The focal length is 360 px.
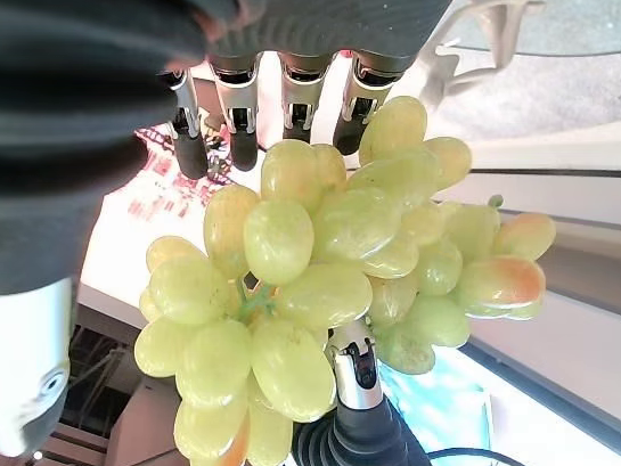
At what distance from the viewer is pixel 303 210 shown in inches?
4.26

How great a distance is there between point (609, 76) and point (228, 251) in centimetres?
142.6

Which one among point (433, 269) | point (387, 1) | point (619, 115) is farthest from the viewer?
point (619, 115)

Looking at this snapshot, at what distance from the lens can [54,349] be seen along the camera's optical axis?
69 millimetres

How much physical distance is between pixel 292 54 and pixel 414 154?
0.171 ft

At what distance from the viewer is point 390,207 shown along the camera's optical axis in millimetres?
118

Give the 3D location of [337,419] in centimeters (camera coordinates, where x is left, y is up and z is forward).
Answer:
(-1.3, -8.8, 16.8)

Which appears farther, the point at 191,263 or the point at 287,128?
the point at 287,128

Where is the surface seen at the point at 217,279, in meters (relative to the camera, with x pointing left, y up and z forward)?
(0.029, -0.014, 0.108)

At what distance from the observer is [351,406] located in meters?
0.16

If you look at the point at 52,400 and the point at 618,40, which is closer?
the point at 52,400

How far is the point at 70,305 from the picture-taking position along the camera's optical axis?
0.07 meters

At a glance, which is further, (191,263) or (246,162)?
(246,162)

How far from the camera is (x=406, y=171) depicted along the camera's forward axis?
12.3 centimetres

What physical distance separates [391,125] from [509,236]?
85 mm

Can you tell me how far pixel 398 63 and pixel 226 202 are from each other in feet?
0.21

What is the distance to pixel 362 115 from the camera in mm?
136

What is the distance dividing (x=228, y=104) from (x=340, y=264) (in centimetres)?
7.0

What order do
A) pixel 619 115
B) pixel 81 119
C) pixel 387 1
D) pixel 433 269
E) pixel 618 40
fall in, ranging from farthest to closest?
pixel 619 115
pixel 618 40
pixel 433 269
pixel 387 1
pixel 81 119

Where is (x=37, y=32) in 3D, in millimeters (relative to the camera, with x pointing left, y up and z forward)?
(31, 23, 39)

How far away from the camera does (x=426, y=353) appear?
16.6 cm

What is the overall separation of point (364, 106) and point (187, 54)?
0.08 metres

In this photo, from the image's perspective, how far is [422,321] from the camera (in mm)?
164
